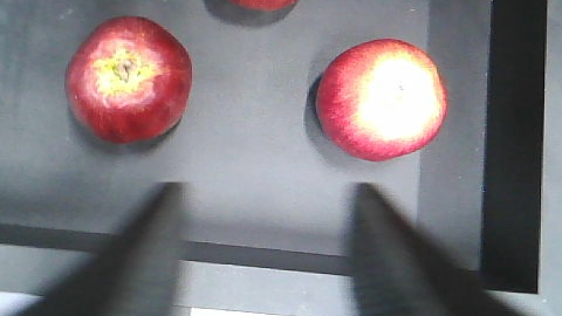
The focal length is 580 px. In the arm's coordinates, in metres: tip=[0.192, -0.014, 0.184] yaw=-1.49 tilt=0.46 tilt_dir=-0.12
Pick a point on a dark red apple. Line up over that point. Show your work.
Dark red apple: pixel (129, 71)
Going straight down, the gripper lands at: (224, 156)
Gap right in the picture ≈ -0.056 m
Gap up in the picture ≈ 0.050 m
Picture right, in the arm's axes = (cos(yaw), sin(yaw)) = (cos(-1.49), sin(-1.49)) = (0.081, -0.997)
Picture up, in the arm's axes = (-sin(yaw), cos(yaw)) = (0.997, 0.081)
Move = gap right × picture right + gap up × picture up = -0.056 × (0.081, -0.997) + 0.050 × (0.997, 0.081) = (0.045, 0.060) m
Target = tip + move = (0.192, -0.014) + (0.045, 0.060) = (0.237, 0.046) m
Length of the move = √(0.045² + 0.060²) = 0.075 m
Lined up to begin with (within 0.02 m)? 0.075 ≥ 0.02, so no
